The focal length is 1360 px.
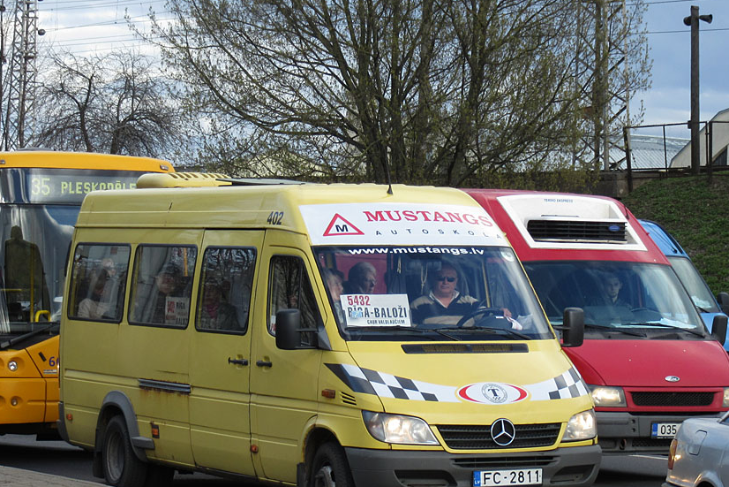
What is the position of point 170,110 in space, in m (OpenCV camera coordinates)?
(-6.44, -4.40, 45.39)

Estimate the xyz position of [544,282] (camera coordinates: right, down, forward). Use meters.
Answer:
(1.82, 0.39, 13.71)

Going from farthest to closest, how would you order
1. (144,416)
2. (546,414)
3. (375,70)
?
(375,70)
(144,416)
(546,414)

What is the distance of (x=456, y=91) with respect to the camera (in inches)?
1131

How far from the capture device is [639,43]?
98.8ft

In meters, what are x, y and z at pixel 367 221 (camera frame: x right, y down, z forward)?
(0.02, -0.17, 10.59)

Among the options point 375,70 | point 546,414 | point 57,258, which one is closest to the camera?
point 546,414

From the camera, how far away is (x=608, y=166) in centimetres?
3795

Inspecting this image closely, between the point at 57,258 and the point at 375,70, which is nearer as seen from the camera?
the point at 57,258

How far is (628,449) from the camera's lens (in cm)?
1232

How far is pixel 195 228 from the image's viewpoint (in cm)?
1193

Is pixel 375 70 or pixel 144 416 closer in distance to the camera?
pixel 144 416

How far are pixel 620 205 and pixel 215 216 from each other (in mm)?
4939

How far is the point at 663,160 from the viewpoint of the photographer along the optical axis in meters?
44.5

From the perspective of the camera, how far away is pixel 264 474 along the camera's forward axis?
1063 cm

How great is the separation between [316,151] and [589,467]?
1966 cm

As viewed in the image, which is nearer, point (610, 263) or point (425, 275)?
point (425, 275)

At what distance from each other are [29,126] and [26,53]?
20.5ft

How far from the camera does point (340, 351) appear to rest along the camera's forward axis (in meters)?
9.77

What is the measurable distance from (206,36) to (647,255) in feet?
53.7

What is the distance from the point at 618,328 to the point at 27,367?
6251mm

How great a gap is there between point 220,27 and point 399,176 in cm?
485

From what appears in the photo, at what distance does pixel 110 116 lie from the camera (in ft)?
163
